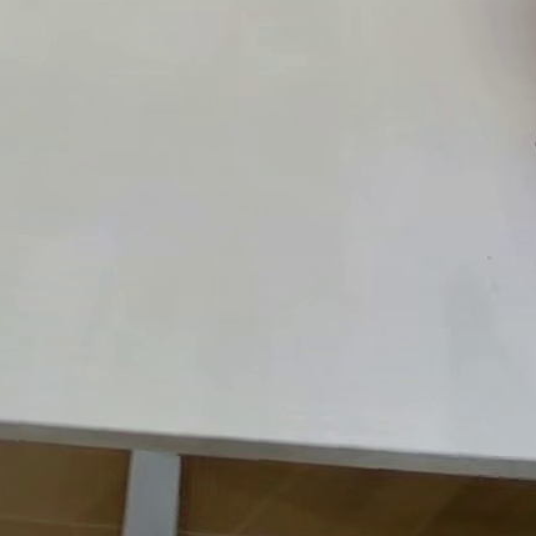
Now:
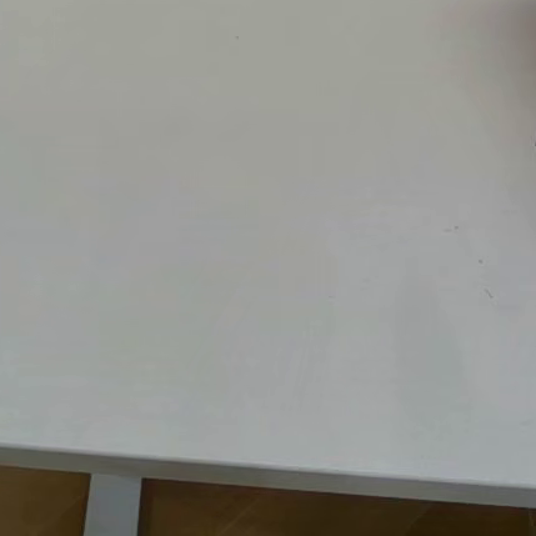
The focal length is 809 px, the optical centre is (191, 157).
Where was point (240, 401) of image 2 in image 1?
[271, 382]
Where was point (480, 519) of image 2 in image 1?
[513, 494]
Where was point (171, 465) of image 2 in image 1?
[201, 442]
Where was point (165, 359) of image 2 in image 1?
[201, 344]
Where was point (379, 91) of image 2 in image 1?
[401, 84]
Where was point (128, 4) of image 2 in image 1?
[158, 4]
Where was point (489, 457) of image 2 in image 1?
[506, 433]
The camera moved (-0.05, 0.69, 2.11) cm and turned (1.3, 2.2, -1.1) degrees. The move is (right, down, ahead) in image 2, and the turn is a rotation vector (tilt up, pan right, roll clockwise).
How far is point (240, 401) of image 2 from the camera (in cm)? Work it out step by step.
In image 1: (271, 382)
Lens distortion: small
Without the rotation = (271, 382) rotated by (-1.3, -2.2, 1.1) degrees = (236, 402)
Disparity in x = 236 - 240 = -4 px, too small to triangulate
Estimated depth ≈ 30.3 cm
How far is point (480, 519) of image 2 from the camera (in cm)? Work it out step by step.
In image 1: (513, 494)
Lens distortion: small
Without the rotation = (513, 494) rotated by (-1.3, -2.2, 1.1) degrees = (474, 517)
Disparity in x = 474 - 480 = -6 px, too small to triangulate
Estimated depth ≈ 97.3 cm
